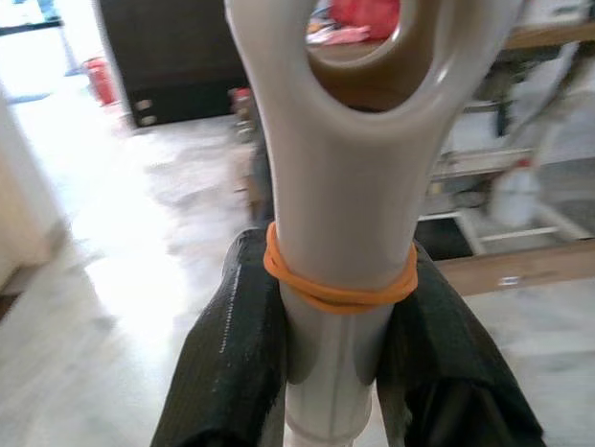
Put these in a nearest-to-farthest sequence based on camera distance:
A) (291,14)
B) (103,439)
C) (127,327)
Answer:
(291,14) → (103,439) → (127,327)

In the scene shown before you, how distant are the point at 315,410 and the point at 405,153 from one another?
5.9cm

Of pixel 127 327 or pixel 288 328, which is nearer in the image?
pixel 288 328

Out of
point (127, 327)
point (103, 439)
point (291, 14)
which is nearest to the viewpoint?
point (291, 14)

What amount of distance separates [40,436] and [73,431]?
74mm

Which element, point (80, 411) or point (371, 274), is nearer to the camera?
point (371, 274)

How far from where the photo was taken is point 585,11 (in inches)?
37.47

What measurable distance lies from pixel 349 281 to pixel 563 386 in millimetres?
1070

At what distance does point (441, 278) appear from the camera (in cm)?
7.7

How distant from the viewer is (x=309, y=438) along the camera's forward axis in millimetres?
97

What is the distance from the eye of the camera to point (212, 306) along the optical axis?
2.81 inches

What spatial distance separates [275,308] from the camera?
0.068m

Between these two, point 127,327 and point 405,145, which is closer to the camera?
point 405,145

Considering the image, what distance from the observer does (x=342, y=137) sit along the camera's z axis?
6.1 cm

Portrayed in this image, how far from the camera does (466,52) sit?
6.1 cm

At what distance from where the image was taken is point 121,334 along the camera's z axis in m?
1.108

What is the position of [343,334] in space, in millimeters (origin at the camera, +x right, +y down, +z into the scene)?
(8, 19, 66)

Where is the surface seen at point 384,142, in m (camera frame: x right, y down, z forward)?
(0.014, -0.013, 0.062)

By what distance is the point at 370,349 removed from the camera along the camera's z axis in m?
0.072

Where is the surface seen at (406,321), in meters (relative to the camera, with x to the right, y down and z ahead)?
(0.020, 0.018, 0.070)
